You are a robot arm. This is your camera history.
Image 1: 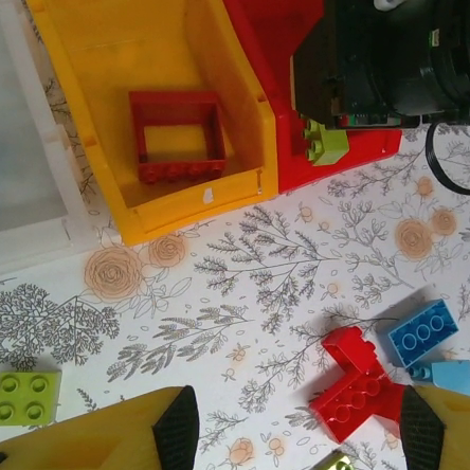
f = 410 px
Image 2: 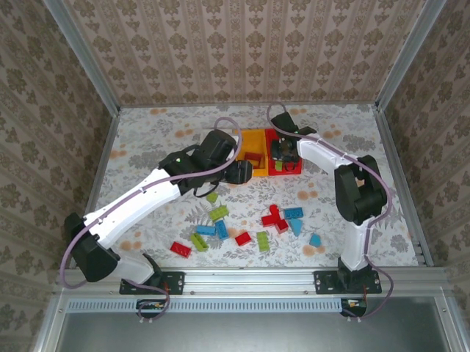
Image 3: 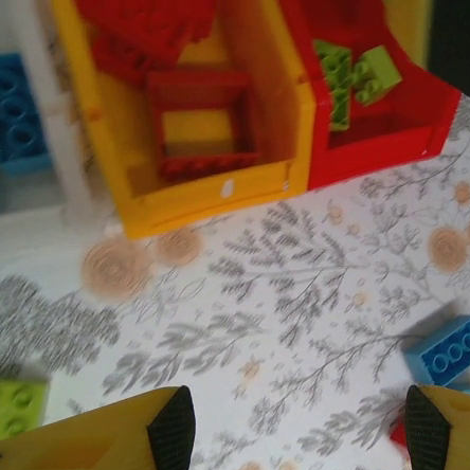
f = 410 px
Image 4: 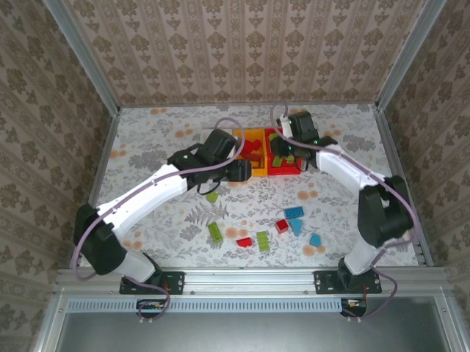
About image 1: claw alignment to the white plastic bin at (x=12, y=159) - 204 mm left and 5 mm up
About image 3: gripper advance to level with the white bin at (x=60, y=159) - 125 mm
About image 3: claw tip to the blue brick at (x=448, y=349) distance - 250 mm
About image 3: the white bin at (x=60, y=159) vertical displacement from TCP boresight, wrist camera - 28 mm up
